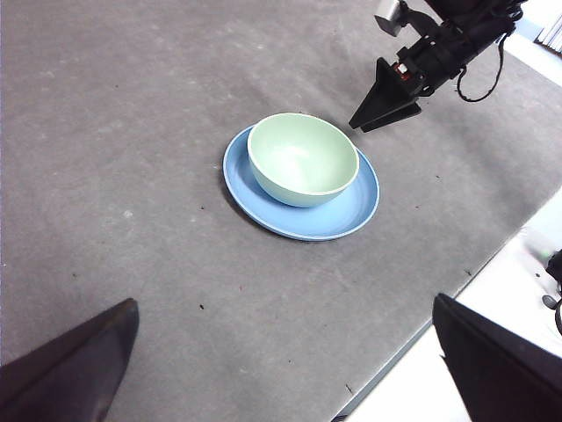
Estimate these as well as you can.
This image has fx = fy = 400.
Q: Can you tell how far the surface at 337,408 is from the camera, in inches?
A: approx. 14.1 inches
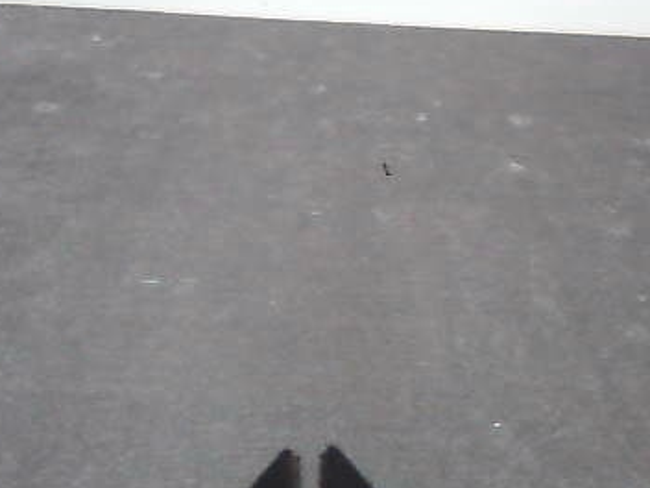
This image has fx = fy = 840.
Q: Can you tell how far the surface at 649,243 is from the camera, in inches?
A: approx. 16.6 inches
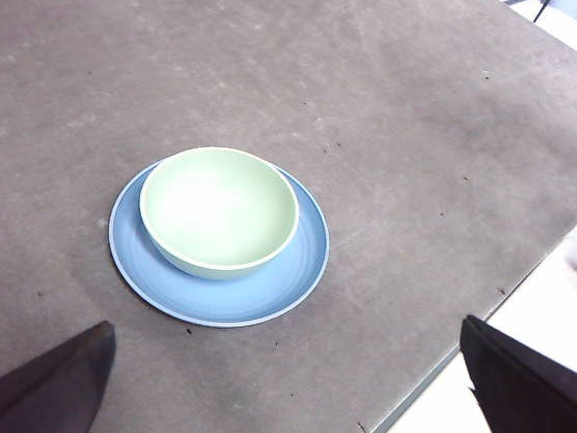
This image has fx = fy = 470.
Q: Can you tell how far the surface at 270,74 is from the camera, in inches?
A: approx. 25.0 inches
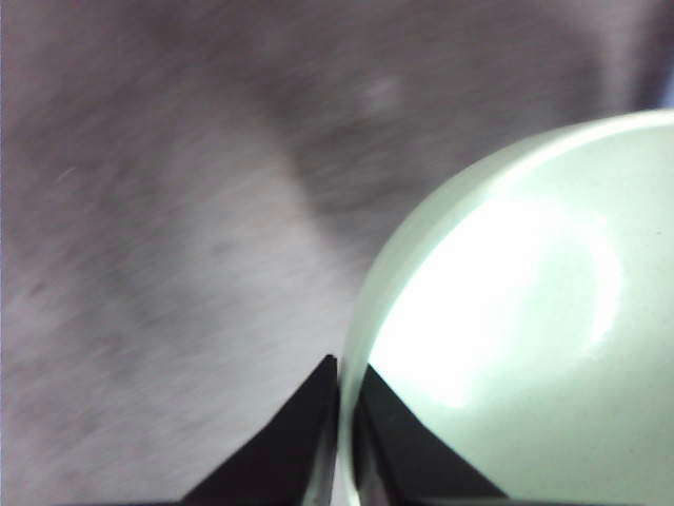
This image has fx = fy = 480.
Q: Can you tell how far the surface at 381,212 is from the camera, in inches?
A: approx. 8.2 inches
